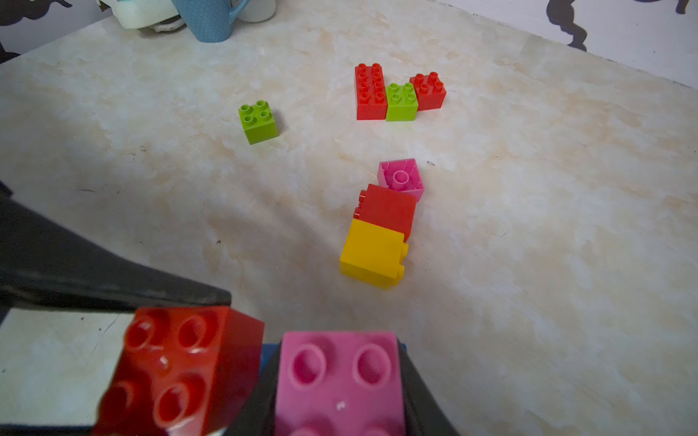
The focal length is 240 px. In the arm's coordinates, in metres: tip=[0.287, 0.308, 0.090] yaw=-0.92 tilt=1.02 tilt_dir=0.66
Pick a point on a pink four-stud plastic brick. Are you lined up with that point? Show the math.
Pink four-stud plastic brick: pixel (340, 392)
Spot straight below the gripper: (341, 349)
Error right in the image ≈ 0.000 m
Error up in the image ≈ -0.011 m
Image right, in the arm's axes = (cos(yaw), sin(yaw)) = (cos(-0.92), sin(-0.92)) = (0.606, -0.796)
Image up, in the arm's axes = (-sin(yaw), cos(yaw)) = (0.796, 0.606)
Move = error right × image right + error up × image up = 0.000 × (0.606, -0.796) + (-0.011) × (0.796, 0.606) = (-0.009, -0.007) m
New position = tip + move = (0.287, 0.308) + (-0.009, -0.007) = (0.278, 0.301) m
Length of the move = √((-0.009)² + (-0.007)²) = 0.011 m
Lined up (within 0.02 m)? 0.011 < 0.02, so yes
